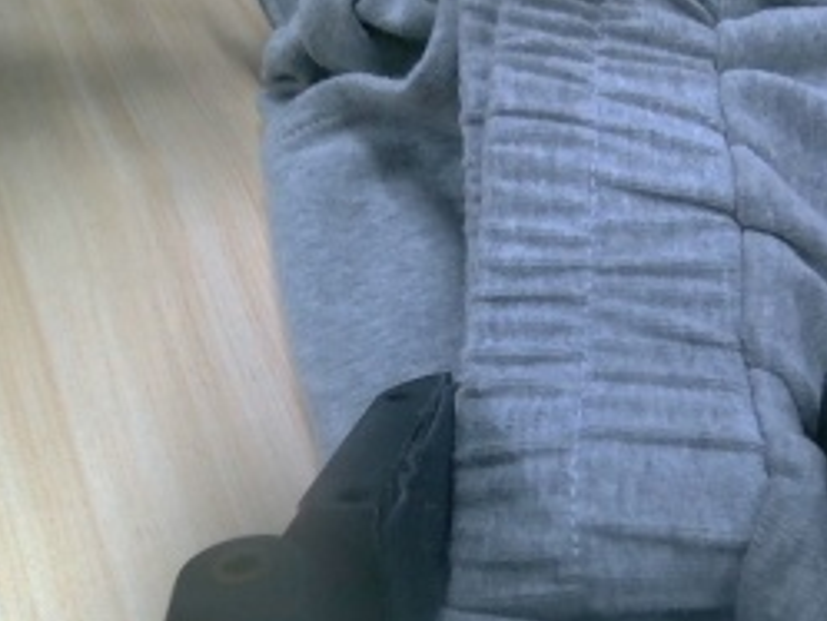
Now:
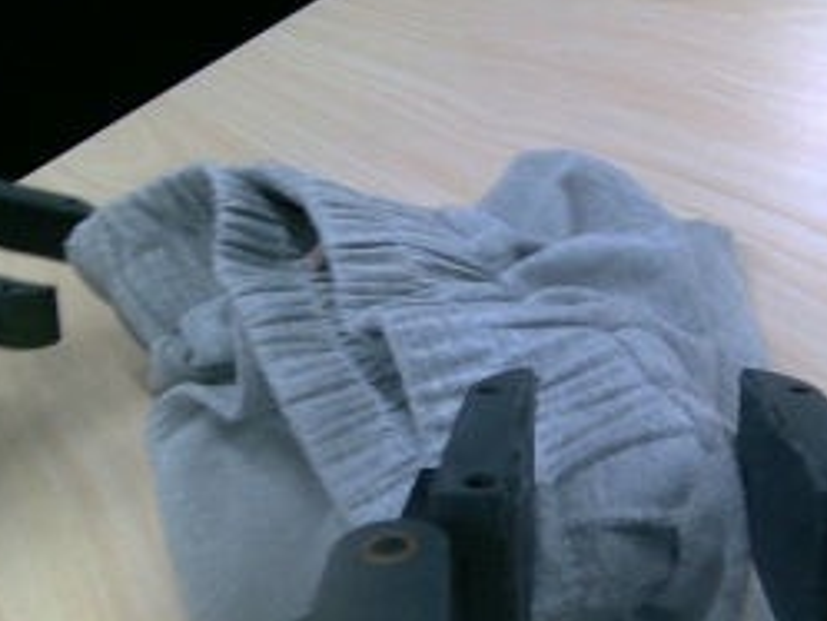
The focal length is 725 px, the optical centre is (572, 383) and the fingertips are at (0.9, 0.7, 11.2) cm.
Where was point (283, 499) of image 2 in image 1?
[445, 280]
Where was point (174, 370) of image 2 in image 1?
[329, 43]
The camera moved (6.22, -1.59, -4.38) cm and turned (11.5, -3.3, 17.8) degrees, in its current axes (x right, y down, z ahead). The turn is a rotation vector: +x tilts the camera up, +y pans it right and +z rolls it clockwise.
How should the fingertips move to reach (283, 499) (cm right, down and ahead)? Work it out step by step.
Match in image 1: (445, 280)
Lens distortion: small
With the camera's turn undone = (445, 280) rotated by (-11.5, 3.3, -17.8) degrees = (485, 461)
Parallax in x = 485 − 283 = 202 px
Pixels from centre = 485 − 572 = -87 px
Depth = (focal length × move right − pixels from centre × move ahead) / parallax = (725 × 6.22 − (-87) × (-4.38)) / 202 = (4509.5 − 381.06) / 202 = 4128.44 / 202 = 20.4 cm
Right of the camera = (x − centre x) × depth / focal length = (283 − 572) × 20.4 / 725 = -8.1 cm
Down from the camera = (y − centre y) × depth / focal length = (499 − 383) × 20.4 / 725 = 3.3 cm
Offset = (right, down, depth) − fingertips = (-8.1, 3.3, 20.4) − (0.9, 0.7, 11.2) = (-9.0, 2.6, 9.2) cm
Between the fingers? no
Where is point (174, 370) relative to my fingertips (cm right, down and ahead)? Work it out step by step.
Match in image 1: (329, 43)
Lens distortion: small
With the camera's turn undone = (329, 43) rotated by (-11.5, 3.3, -17.8) degrees = (324, 285)
Parallax in x = 324 − 174 = 150 px
Pixels from centre = 324 − 572 = -248 px
Depth = (focal length × move right − pixels from centre × move ahead) / parallax = (725 × 6.22 − (-248) × (-4.38)) / 150 = (4509.5 − 1086.24) / 150 = 3423.26 / 150 = 22.8 cm
Right of the camera = (x − centre x) × depth / focal length = (174 − 572) × 22.8 / 725 = -12.5 cm
Down from the camera = (y − centre y) × depth / focal length = (370 − 383) × 22.8 / 725 = -0.4 cm
Offset = (right, down, depth) − fingertips = (-12.5, -0.4, 22.8) − (0.9, 0.7, 11.2) = (-13.4, -1.1, 11.6) cm
Between the fingers? no
